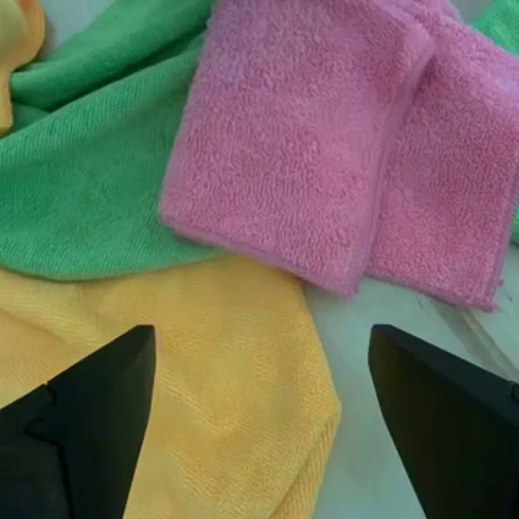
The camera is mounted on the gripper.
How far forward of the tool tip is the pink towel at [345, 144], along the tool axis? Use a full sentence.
The along-axis distance from the fingertips to the pink towel at [345, 144] works out to 156 millimetres.
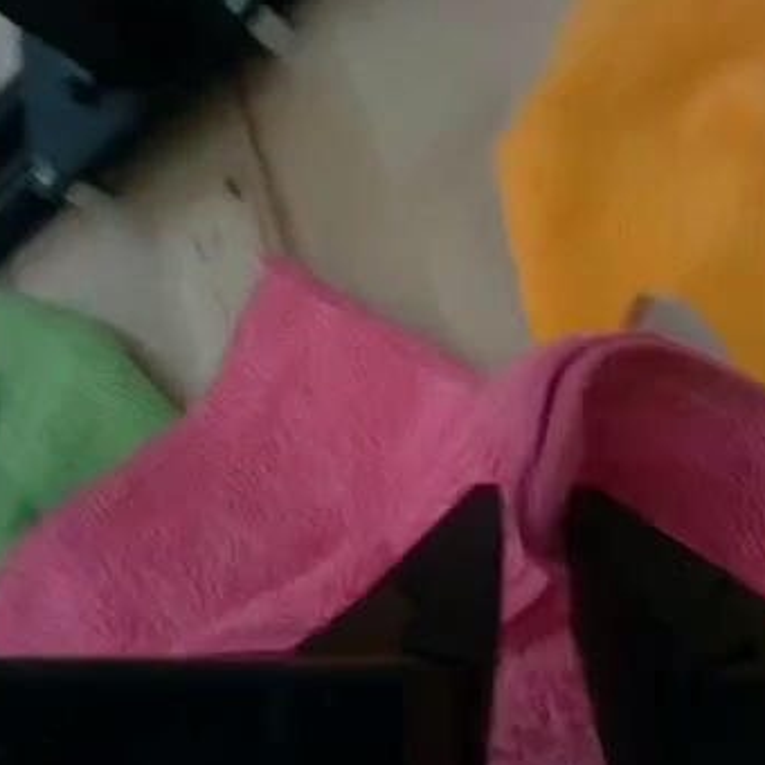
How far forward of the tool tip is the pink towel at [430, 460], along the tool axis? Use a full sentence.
The along-axis distance from the fingertips to the pink towel at [430, 460] works out to 71 millimetres.
